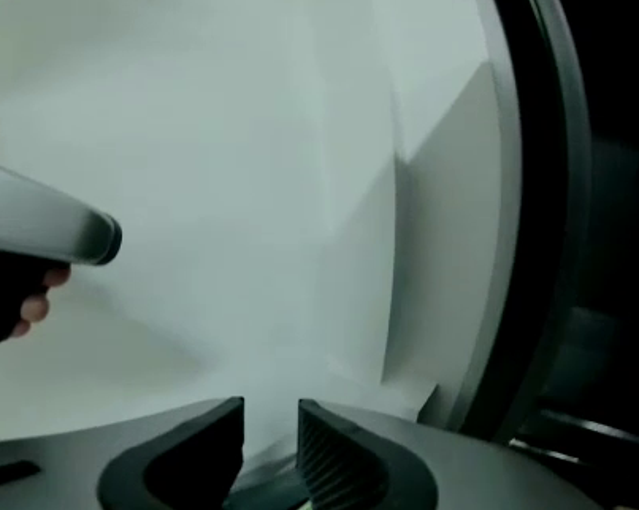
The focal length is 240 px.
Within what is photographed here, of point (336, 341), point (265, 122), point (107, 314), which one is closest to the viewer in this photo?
point (107, 314)

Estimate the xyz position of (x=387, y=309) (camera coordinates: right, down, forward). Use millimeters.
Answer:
(137, 106, 469)

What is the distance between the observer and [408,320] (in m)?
0.51

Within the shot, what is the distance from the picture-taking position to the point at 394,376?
498 millimetres

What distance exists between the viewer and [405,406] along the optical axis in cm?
42.9

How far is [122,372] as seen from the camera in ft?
0.79

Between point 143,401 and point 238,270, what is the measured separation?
10.45 inches

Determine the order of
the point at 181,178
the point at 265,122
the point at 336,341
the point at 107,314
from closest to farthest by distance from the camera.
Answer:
the point at 107,314, the point at 181,178, the point at 265,122, the point at 336,341

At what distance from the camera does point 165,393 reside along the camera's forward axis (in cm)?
28.3

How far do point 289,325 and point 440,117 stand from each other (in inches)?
19.28

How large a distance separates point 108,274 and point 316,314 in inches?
16.36

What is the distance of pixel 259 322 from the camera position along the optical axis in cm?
42.0

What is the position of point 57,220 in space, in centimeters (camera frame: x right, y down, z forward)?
(-9.8, -1.8, 5.9)

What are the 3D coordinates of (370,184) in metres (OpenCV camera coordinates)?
(0.097, -0.134, 0.459)

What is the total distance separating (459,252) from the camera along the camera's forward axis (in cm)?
42.8

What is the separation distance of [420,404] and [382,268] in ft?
0.95

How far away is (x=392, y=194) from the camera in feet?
1.43

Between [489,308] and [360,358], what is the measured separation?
0.29m

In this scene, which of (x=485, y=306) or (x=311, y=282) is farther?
(x=311, y=282)

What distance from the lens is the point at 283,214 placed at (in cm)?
44.7

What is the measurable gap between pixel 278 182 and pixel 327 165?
12.8 centimetres

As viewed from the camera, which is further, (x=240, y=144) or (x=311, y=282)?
(x=311, y=282)
